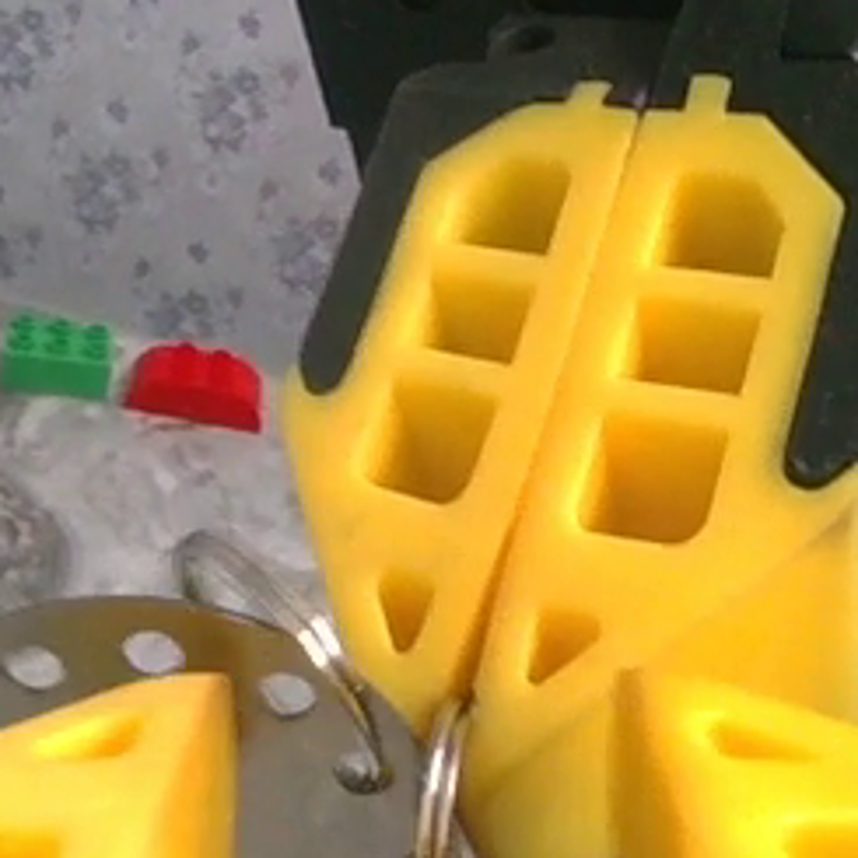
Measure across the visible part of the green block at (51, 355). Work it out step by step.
Real size ≈ 4.8 cm
Edges: (3, 351), (114, 361)
Apparent size = √((114 - 3)² + (361 - 351)²) = 111 px
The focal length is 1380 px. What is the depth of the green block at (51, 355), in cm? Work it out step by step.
Depth = focal length × real size / apparent size = 1380 × 4.8 / 111 = 59.7 cm
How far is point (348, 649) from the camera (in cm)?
11.0
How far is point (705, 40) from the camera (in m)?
0.129
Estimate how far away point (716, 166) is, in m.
0.121
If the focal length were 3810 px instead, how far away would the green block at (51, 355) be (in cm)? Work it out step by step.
Depth = focal length × real size / apparent size = 3810 × 4.8 / 111 = 164.8 cm
